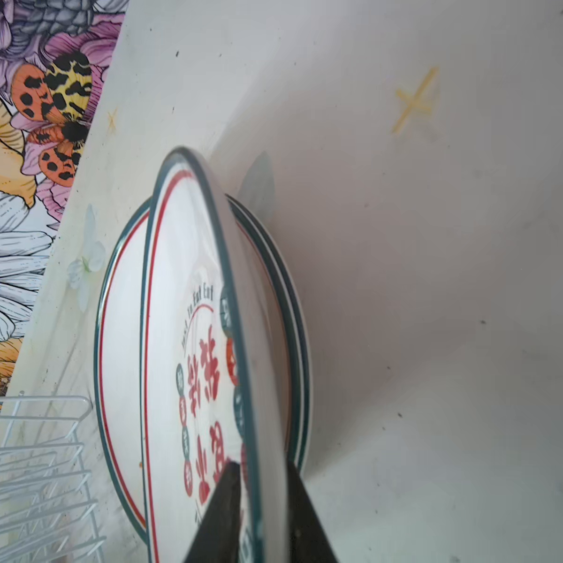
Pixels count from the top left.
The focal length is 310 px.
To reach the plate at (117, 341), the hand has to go left.
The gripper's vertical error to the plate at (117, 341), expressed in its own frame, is 50 millimeters down.
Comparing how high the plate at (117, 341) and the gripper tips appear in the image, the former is higher.
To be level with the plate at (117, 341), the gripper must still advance 143 millimeters.
